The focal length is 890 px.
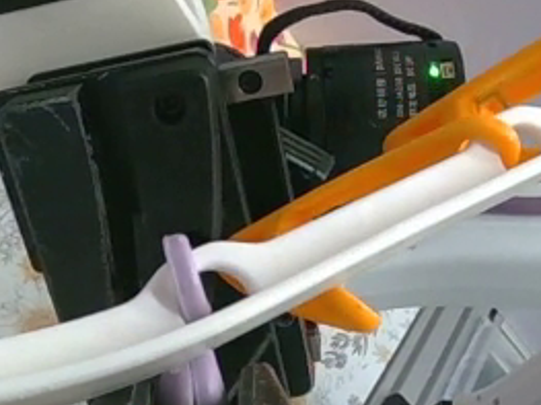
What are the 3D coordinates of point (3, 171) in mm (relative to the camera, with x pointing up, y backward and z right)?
(8, -216, -66)

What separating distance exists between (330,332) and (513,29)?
0.319 metres

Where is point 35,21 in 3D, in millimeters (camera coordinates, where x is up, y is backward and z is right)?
(46, -224, -60)

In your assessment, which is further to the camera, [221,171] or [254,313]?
[221,171]

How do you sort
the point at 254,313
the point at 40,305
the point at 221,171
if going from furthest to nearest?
the point at 40,305
the point at 221,171
the point at 254,313

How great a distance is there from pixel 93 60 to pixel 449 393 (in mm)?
707

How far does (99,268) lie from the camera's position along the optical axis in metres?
0.208

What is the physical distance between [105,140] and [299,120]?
99 millimetres

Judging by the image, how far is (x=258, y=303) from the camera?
118mm

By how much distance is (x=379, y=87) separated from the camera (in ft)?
0.984

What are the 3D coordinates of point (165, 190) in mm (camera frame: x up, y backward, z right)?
(3, -208, -25)

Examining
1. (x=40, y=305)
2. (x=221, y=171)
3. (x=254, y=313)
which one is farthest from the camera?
(x=40, y=305)

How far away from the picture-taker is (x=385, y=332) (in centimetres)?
85.0

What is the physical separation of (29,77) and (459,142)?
0.127 metres

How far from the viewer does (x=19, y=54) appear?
0.747 feet

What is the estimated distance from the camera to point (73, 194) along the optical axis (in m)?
0.209

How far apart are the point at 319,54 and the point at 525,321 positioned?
739mm

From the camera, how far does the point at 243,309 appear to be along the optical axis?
0.385 ft

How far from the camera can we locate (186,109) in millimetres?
206

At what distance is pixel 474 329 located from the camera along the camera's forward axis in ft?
3.071

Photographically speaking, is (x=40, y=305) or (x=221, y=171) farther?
(x=40, y=305)
